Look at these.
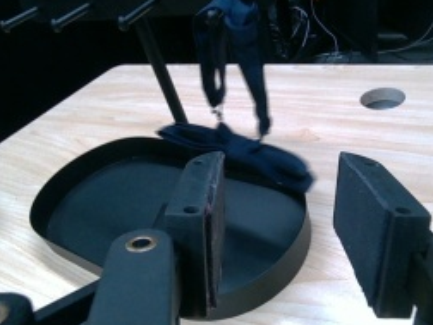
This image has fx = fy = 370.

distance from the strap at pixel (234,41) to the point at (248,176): 16.2 cm.
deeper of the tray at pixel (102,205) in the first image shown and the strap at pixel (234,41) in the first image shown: The tray.
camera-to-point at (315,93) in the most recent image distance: 46.5 cm.
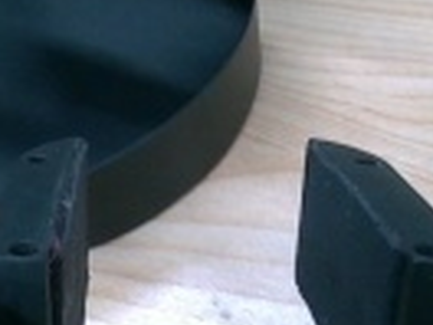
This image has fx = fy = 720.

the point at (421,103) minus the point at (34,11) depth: -4.4 cm.
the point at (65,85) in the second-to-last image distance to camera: 129.2 cm.
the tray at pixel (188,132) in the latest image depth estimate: 18.2 cm.
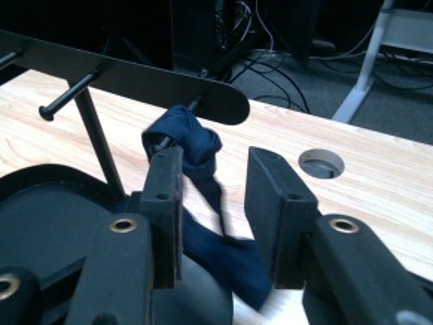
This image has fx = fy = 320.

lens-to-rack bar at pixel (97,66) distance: 17.5 cm.
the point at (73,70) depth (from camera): 18.7 cm.
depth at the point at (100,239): 6.4 cm.
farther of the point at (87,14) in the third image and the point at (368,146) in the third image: The point at (87,14) in the third image.
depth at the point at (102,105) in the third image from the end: 63.1 cm.
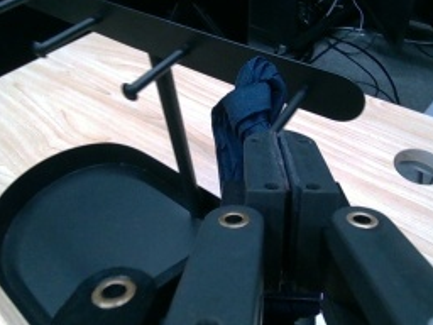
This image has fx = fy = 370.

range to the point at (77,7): 22.1 cm.
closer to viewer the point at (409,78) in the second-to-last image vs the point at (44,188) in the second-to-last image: The point at (44,188) in the second-to-last image.
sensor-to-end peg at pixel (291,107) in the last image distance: 14.4 cm.
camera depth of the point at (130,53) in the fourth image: 56.4 cm.
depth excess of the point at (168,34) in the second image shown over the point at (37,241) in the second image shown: 16.8 cm.
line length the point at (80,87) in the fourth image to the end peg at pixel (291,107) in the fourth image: 43.0 cm.
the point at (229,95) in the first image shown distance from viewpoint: 52.6 cm.
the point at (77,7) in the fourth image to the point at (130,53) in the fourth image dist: 35.3 cm.
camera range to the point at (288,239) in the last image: 8.4 cm.
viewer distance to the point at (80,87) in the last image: 50.9 cm.
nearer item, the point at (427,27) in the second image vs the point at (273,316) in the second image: The point at (273,316) in the second image.
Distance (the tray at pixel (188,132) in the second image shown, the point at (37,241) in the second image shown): 11.0 cm.
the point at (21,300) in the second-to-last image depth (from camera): 5.1 cm.
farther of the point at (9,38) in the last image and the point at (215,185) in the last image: The point at (9,38) in the last image.
